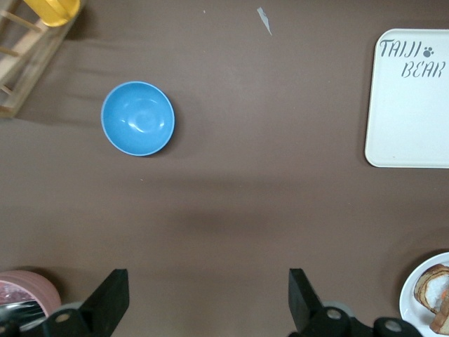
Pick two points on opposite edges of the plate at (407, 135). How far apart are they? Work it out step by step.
Physical span ≈ 27.0 cm
Opposite edges: (406, 167), (408, 29)
Span in the image = √((408 - 406)² + (167 - 29)²) = 138 px
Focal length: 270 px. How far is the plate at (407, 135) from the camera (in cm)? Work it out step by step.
Distance from the camera = focal length · physical span / span in the image = 270 · 27.0 / 138 = 52.8 cm
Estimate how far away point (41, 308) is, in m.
0.568
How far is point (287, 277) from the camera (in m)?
0.608
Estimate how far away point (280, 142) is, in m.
0.557
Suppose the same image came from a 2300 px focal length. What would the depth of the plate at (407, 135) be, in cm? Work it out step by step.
Distance from the camera = focal length · physical span / span in the image = 2300 · 27.0 / 138 = 450.0 cm
